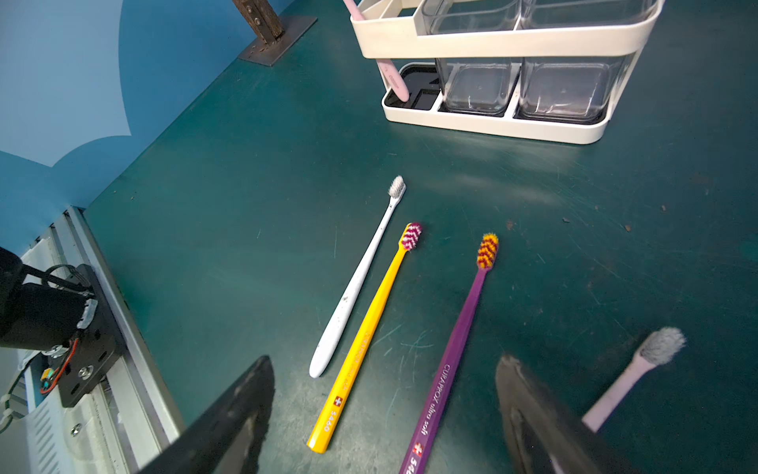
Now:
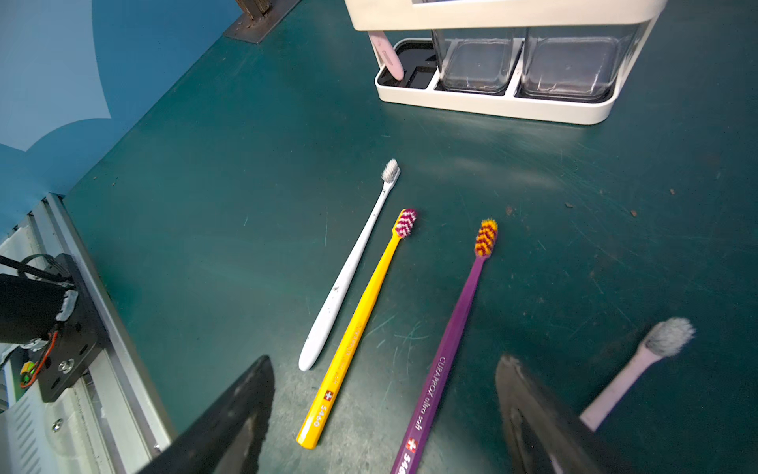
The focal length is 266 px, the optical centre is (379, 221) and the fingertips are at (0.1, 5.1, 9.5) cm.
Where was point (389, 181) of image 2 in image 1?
[395, 197]
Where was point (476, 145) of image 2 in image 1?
[478, 163]
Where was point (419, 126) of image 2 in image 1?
[423, 145]
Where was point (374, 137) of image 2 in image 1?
[381, 154]
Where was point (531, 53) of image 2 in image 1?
[529, 77]
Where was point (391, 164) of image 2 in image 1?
[397, 180]
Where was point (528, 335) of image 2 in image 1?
[528, 344]
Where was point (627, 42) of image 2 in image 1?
[617, 68]
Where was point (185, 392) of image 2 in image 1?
[198, 399]
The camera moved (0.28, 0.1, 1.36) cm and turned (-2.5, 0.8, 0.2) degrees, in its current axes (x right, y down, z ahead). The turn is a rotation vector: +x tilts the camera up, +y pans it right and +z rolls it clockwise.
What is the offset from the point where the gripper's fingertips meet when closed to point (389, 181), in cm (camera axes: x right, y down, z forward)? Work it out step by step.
In image 1: (395, 197)
Lens distortion: small
Corrected for the turn = (395, 197) rotated by (2.5, -0.8, -0.2) degrees = (391, 185)
Parallax in y = 185 - 181 = 4 px, too small to triangulate
Depth by eye ≈ 25.7 cm
Right of the camera ≈ 0.9 cm
Down from the camera ≈ -3.6 cm
Offset = (right, down, depth) - fingertips = (0.9, -3.6, 25.7) - (0.1, 5.1, 9.5) = (0.8, -8.7, 16.2) cm
Would closing now pinch that exact spot? no
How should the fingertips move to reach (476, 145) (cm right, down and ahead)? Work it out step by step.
In image 1: (478, 163)
Lens distortion: small
Corrected for the turn = (478, 163) rotated by (2.5, -0.8, -0.2) degrees = (475, 151)
Parallax in y = 151 - 145 = 6 px, too small to triangulate
Depth by eye ≈ 25.5 cm
Right of the camera ≈ 9.3 cm
Down from the camera ≈ -6.8 cm
Offset = (right, down, depth) - fingertips = (9.3, -6.8, 25.5) - (0.1, 5.1, 9.5) = (9.2, -11.9, 16.0) cm
Would closing now pinch that exact spot? no
